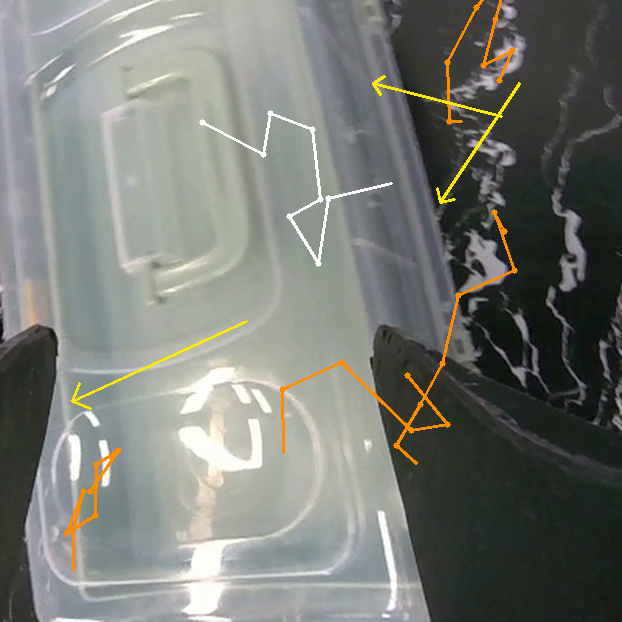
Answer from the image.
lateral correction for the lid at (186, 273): Left.
